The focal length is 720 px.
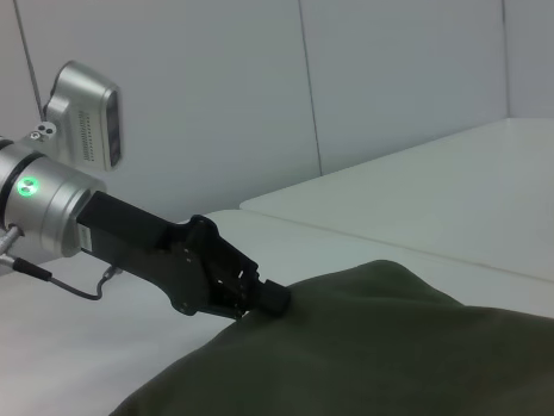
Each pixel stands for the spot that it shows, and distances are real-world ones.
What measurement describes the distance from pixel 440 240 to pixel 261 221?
24.7cm

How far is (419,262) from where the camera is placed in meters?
0.671

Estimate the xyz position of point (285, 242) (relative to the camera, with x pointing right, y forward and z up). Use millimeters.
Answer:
(9, 798, -38)

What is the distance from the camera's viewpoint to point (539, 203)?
79.7 centimetres

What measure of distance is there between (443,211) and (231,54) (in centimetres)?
38.2

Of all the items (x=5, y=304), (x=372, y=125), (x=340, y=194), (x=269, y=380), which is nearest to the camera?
(x=269, y=380)

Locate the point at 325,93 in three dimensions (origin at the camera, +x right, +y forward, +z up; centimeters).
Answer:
(7.4, 109.7, 17.5)

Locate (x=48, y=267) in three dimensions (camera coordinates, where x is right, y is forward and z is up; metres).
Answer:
(-0.266, 0.841, -0.069)

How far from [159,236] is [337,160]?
2.159 ft

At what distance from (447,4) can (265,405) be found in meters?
0.930

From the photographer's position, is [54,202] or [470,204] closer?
[54,202]

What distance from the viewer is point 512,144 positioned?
110.1cm

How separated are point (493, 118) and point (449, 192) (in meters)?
0.440

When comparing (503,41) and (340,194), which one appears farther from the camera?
(503,41)

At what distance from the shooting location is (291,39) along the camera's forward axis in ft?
3.448

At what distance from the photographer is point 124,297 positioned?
70.3cm

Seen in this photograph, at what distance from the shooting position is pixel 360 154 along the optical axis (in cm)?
114.9

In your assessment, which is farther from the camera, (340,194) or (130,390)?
(340,194)

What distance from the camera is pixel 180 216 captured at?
1004 mm

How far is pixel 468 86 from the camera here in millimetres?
1234

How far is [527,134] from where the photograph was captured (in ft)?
3.766

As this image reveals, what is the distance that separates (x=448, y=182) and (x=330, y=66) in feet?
0.905

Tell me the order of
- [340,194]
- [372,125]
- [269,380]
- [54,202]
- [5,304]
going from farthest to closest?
[372,125], [340,194], [5,304], [54,202], [269,380]
